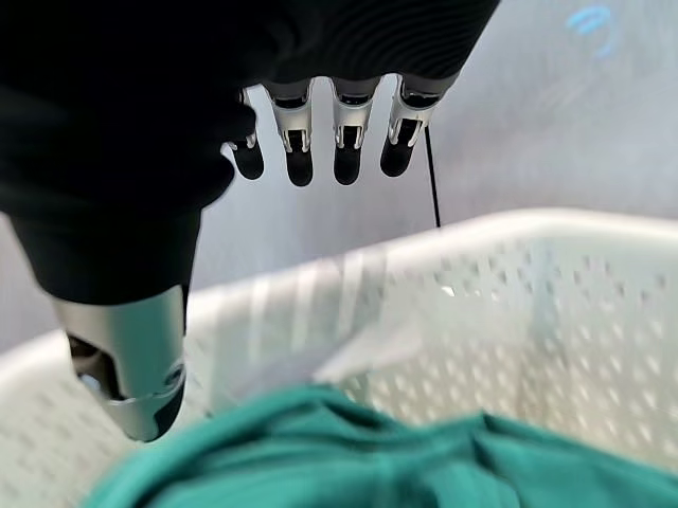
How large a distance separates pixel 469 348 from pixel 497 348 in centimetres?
1.8

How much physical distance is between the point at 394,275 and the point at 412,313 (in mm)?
25

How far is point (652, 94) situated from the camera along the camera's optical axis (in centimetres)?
26.4

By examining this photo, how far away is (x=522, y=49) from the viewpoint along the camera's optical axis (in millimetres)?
305

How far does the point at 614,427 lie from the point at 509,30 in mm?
330

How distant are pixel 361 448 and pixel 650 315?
0.14m

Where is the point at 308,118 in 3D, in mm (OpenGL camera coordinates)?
(-6, 64, -142)

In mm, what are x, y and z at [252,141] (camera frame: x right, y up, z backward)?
(-30, 55, -142)

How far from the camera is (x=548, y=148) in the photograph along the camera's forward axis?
0.32m

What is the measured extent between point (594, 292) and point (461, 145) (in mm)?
240

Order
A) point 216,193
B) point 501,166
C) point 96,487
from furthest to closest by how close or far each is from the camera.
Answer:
point 501,166, point 96,487, point 216,193

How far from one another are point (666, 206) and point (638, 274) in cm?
19.8

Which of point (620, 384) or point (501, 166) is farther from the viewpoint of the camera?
point (501, 166)

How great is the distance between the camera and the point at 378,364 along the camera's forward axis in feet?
0.61

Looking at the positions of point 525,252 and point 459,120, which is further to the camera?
point 459,120

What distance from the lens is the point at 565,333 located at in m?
0.18

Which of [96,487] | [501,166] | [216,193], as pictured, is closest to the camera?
[216,193]

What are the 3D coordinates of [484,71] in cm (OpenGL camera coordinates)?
(15.8, 19.4, -32.7)

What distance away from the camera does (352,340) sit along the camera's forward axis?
0.593 ft

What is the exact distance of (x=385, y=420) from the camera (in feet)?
0.49

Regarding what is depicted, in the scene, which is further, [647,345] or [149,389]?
[647,345]

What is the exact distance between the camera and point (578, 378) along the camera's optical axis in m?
0.18

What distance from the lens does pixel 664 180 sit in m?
0.27
